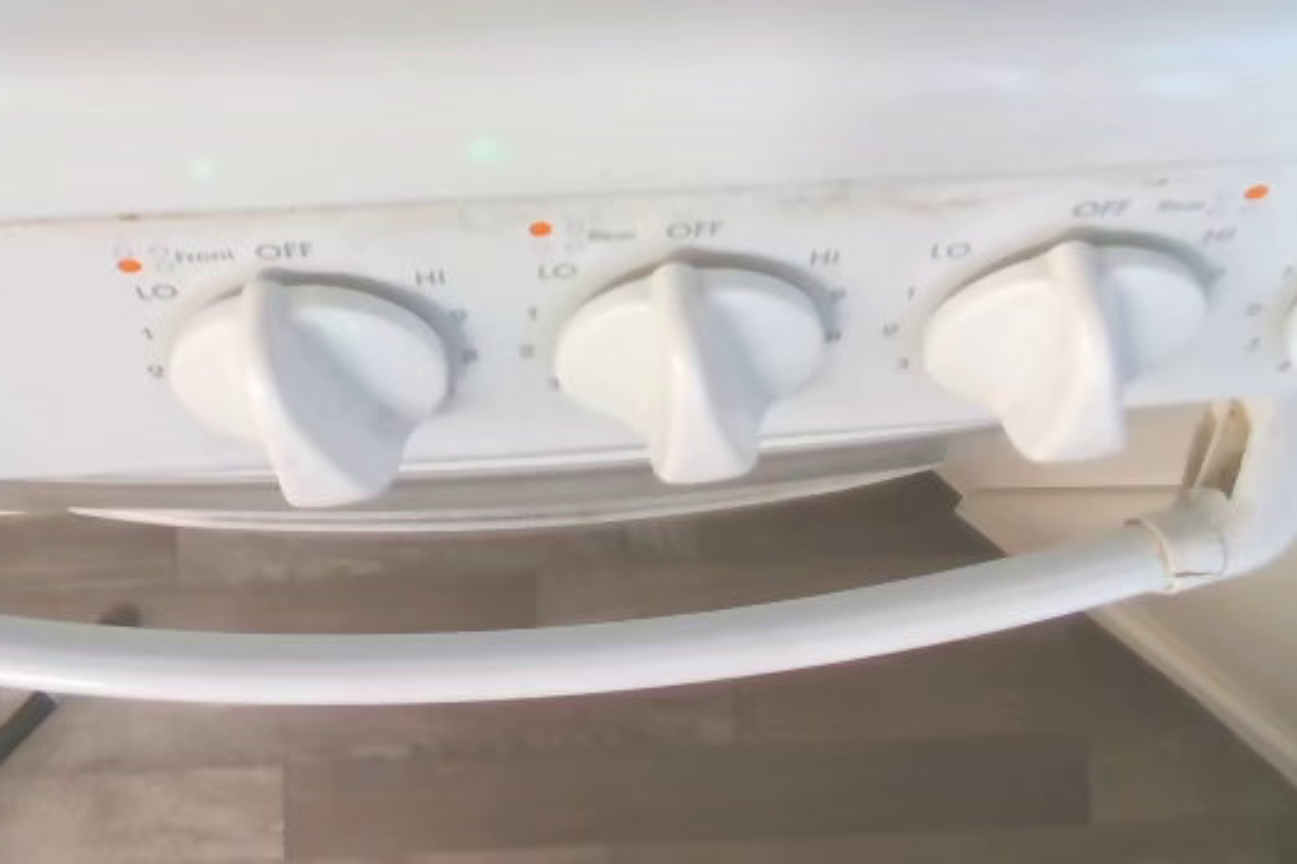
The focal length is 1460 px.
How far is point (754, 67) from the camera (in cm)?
22.2
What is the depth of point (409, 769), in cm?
109.5
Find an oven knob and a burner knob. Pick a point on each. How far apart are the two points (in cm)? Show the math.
Oven knob: pixel (321, 373), depth ~ 25.6 cm
Burner knob: pixel (1043, 343), depth ~ 26.1 cm
Difference across the image ~ 12.7 cm
Depth difference = 26.1 - 25.6 = 0.5 cm
Distance = sqrt(difference across the image**2 + depth difference**2) = sqrt(12.7**2 + 0.5**2) = 12.7 cm
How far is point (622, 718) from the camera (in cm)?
110.3
